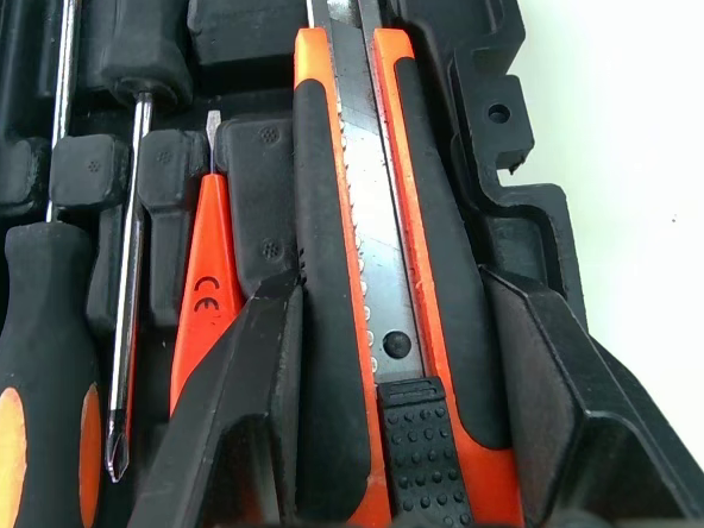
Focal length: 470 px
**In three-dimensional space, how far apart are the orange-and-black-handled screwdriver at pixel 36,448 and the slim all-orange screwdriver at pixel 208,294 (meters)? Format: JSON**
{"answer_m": 0.045}

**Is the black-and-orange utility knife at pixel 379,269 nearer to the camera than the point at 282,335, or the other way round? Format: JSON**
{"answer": "point at 282,335"}

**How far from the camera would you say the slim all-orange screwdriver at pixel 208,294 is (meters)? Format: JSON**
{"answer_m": 0.096}

